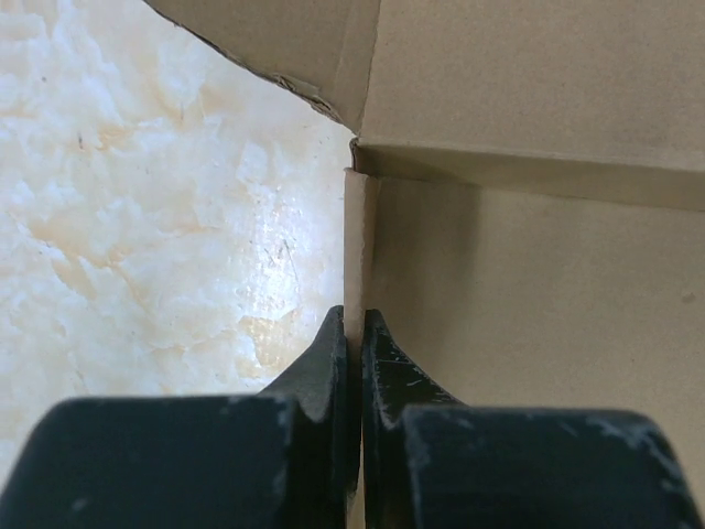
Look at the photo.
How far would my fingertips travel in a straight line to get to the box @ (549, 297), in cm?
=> 7.3cm
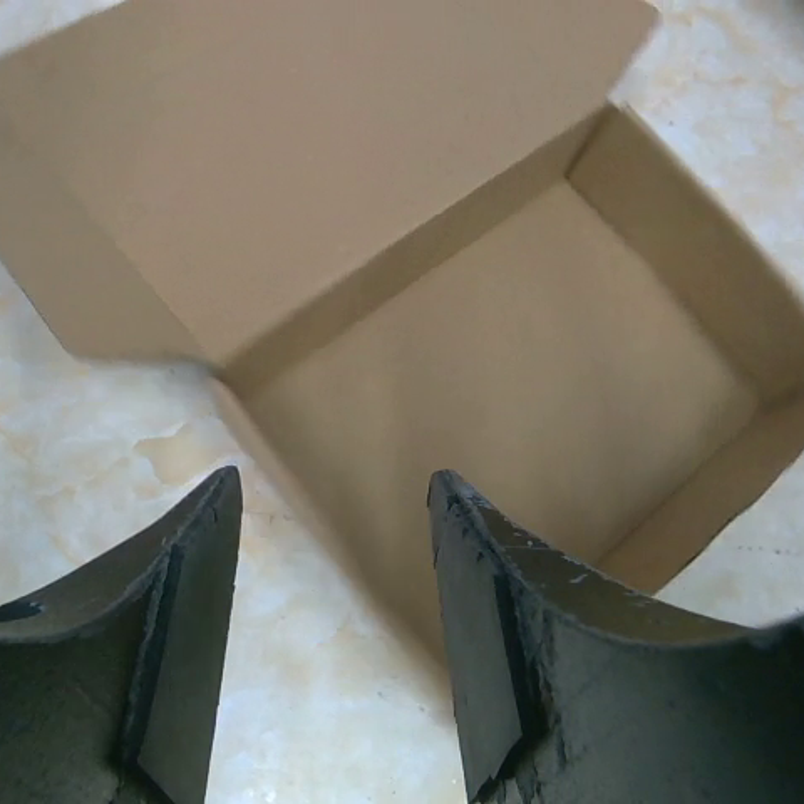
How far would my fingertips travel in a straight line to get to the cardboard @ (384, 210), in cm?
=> 19.5cm
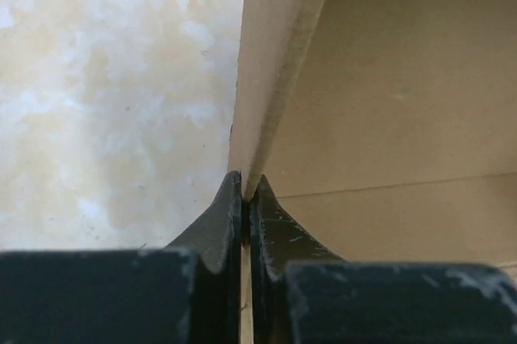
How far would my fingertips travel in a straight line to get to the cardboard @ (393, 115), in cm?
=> 9.6cm
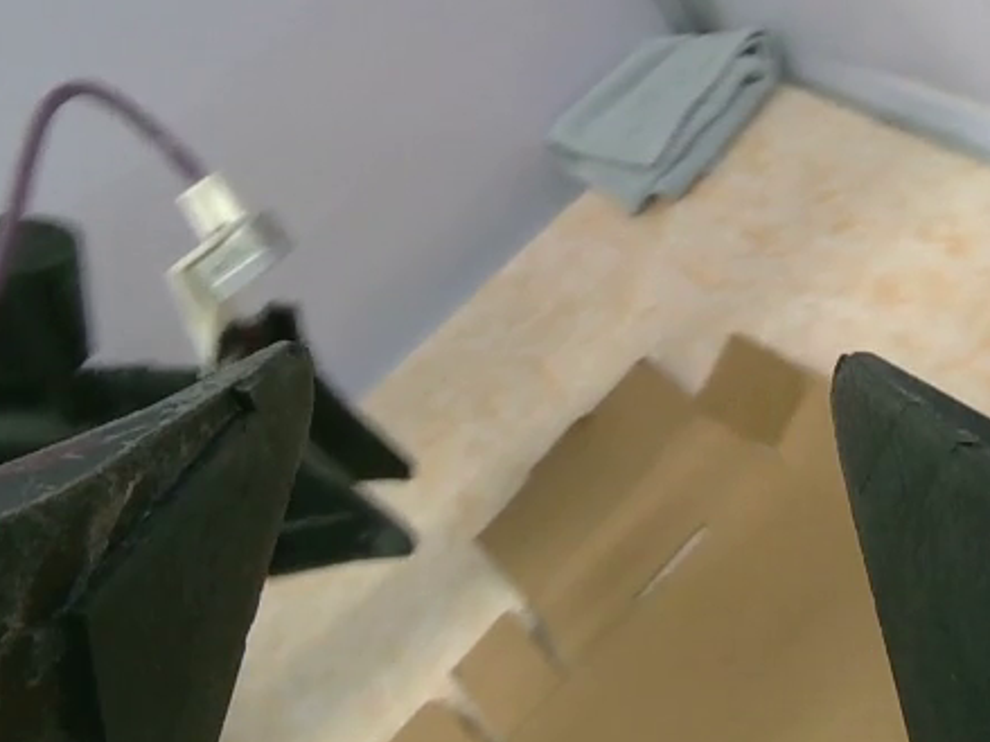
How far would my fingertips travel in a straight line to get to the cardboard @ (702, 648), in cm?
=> 40.4cm
